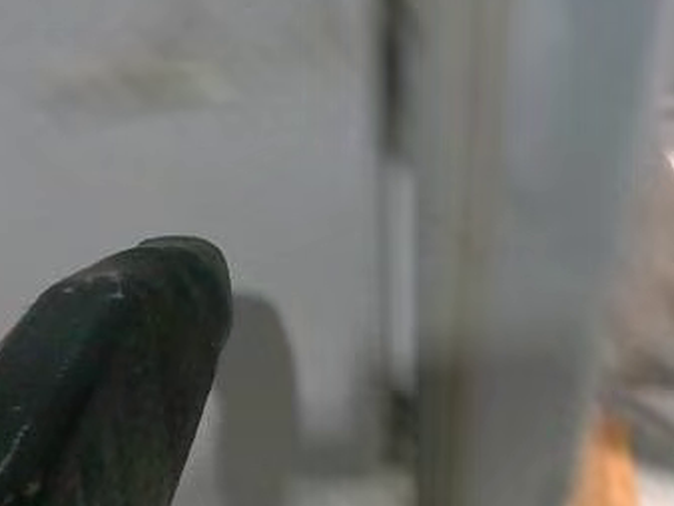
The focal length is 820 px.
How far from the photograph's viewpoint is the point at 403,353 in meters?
0.159

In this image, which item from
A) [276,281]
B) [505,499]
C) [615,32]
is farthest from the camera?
[505,499]

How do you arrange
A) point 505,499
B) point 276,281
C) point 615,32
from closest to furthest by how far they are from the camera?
point 615,32 < point 276,281 < point 505,499

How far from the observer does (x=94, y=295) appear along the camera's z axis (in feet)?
0.251

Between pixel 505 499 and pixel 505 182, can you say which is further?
pixel 505 499

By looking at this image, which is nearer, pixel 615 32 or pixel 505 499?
pixel 615 32

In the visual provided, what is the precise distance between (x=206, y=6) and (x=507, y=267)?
0.067 metres

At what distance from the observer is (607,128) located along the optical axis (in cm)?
12.3

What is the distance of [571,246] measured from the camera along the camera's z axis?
0.138m

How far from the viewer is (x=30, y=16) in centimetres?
11.8

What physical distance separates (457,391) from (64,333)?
10.6 cm

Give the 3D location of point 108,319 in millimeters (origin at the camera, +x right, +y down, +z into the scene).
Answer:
(-20, 6, 74)

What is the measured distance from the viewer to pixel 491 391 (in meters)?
0.164

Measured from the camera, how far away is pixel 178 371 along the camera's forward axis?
90mm

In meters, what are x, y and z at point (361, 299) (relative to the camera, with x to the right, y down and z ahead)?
(0.005, 0.009, 0.149)

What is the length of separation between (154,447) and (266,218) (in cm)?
6.0

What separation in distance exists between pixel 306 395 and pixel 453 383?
30 millimetres

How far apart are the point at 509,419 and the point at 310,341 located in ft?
0.154

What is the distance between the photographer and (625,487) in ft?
3.013

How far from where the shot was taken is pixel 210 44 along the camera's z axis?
0.118 meters

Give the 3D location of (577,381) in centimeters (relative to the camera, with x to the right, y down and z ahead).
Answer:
(4.9, 2.6, 16.1)

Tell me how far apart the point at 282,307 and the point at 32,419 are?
0.285 ft
